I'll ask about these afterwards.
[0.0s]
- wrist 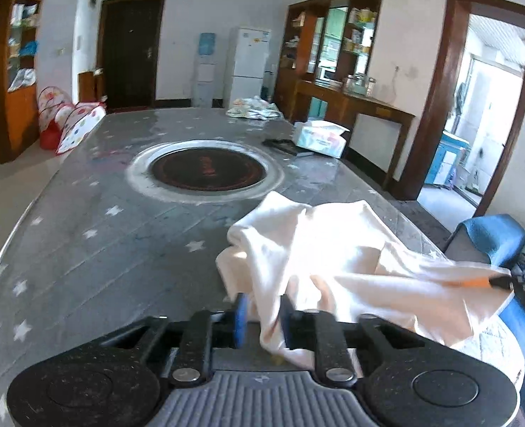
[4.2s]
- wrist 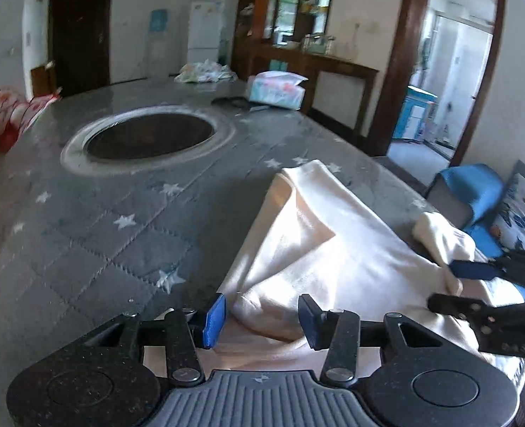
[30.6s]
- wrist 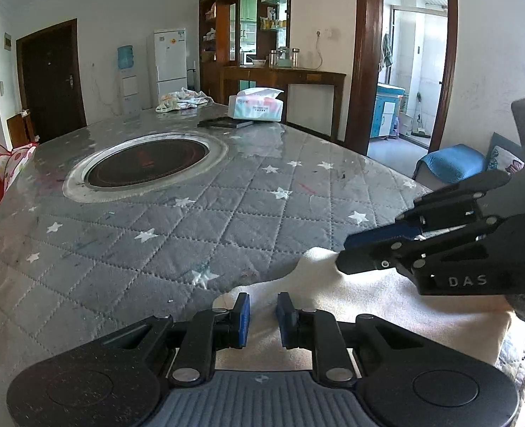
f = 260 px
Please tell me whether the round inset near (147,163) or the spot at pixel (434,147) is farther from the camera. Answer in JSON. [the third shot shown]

{"estimate": "spot at pixel (434,147)"}

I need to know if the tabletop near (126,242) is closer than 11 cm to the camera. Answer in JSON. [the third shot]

{"estimate": false}

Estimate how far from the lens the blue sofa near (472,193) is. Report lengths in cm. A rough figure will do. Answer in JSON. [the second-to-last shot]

{"estimate_cm": 76}

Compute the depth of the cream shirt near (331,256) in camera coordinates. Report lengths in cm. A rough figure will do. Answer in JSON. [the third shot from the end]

{"estimate_cm": 28}

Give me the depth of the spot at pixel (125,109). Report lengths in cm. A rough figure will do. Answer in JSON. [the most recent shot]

{"estimate_cm": 351}

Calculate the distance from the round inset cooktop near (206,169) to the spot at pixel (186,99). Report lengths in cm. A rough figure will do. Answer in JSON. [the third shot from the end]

{"estimate_cm": 409}

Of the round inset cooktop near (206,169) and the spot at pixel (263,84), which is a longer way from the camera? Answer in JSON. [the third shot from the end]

{"estimate": "spot at pixel (263,84)"}

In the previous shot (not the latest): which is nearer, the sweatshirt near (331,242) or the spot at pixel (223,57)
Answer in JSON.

{"estimate": "sweatshirt near (331,242)"}

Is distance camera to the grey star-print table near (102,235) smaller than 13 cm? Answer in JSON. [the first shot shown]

{"estimate": false}

